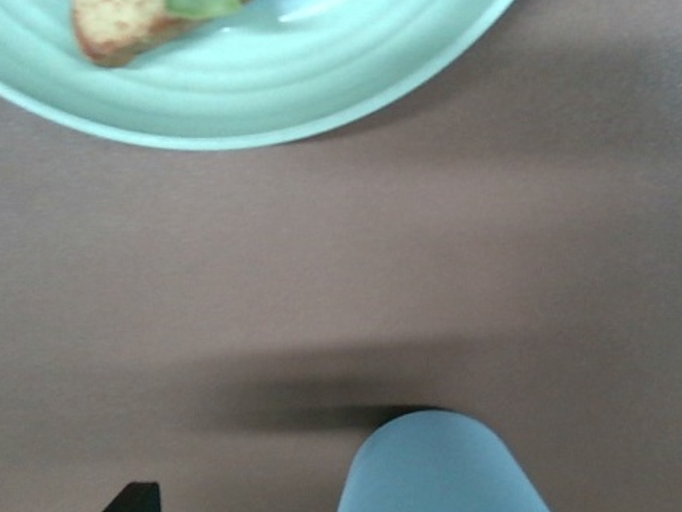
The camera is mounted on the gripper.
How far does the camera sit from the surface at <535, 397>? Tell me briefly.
The surface at <535, 397> sits 0.203 m from the camera.
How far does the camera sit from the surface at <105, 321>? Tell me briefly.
The surface at <105, 321> sits 0.206 m from the camera.
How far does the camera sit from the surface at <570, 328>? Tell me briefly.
The surface at <570, 328> sits 0.196 m from the camera.
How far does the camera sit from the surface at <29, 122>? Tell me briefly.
The surface at <29, 122> sits 0.191 m from the camera.
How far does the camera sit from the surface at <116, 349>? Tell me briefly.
The surface at <116, 349> sits 0.208 m from the camera.
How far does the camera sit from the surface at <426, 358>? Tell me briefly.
The surface at <426, 358> sits 0.202 m from the camera.
